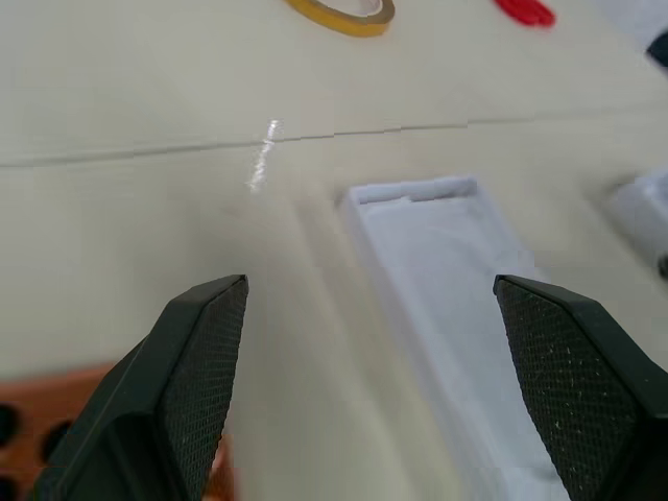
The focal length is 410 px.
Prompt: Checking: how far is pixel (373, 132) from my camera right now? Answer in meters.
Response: 0.27 meters

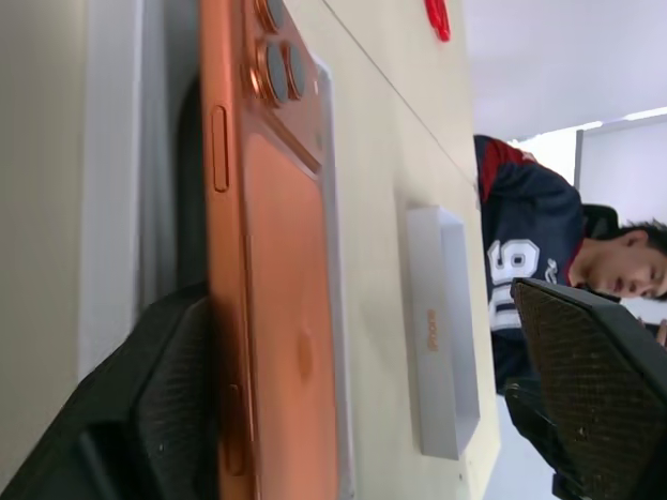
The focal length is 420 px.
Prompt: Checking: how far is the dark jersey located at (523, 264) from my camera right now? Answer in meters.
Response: 1.04 meters

